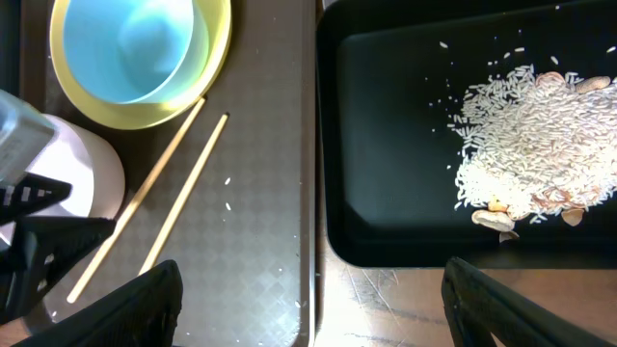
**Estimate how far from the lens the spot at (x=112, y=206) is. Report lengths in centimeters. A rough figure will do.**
28 centimetres.

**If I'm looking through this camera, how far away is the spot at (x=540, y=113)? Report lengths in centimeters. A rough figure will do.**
22 centimetres.

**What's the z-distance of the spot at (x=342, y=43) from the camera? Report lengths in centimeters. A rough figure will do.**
26 centimetres.

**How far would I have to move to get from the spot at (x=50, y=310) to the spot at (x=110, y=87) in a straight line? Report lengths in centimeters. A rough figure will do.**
24 centimetres.

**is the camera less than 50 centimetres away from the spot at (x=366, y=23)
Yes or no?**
Yes.

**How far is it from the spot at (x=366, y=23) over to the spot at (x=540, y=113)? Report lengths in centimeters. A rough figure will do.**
14 centimetres.

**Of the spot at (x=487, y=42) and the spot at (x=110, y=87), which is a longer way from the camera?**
The spot at (x=110, y=87).

